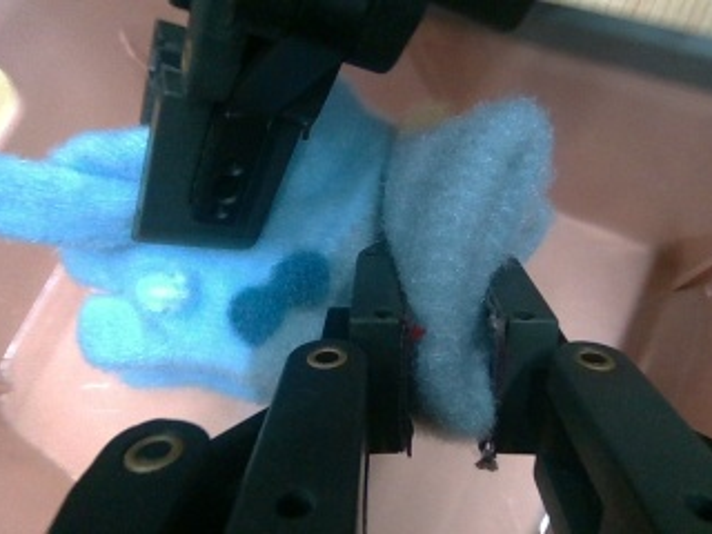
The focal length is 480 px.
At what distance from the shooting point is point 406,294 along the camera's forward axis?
8.6 centimetres

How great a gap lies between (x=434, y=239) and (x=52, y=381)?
0.20 m

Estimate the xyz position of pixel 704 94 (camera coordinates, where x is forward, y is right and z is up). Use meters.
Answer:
(0.097, 0.074, 0.037)

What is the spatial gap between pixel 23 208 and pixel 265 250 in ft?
0.14

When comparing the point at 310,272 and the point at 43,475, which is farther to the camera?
the point at 43,475

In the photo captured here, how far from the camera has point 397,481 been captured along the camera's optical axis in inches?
6.43

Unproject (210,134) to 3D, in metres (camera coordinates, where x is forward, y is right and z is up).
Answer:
(0.073, -0.021, 0.020)

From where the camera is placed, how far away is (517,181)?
87mm

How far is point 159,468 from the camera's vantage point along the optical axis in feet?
0.18

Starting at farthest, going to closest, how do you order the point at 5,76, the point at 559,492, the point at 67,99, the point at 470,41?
the point at 67,99 → the point at 5,76 → the point at 470,41 → the point at 559,492

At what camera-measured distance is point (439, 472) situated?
16.0 centimetres

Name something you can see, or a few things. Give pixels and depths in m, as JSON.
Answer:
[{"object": "fluffy blue glove", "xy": [472, 176], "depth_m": 0.084}]

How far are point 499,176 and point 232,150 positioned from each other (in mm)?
46

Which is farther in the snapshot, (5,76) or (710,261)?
(5,76)

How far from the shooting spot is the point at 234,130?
72 millimetres

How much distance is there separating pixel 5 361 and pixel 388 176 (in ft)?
0.67

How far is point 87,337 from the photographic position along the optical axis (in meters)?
0.10

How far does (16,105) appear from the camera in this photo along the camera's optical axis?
0.19 meters
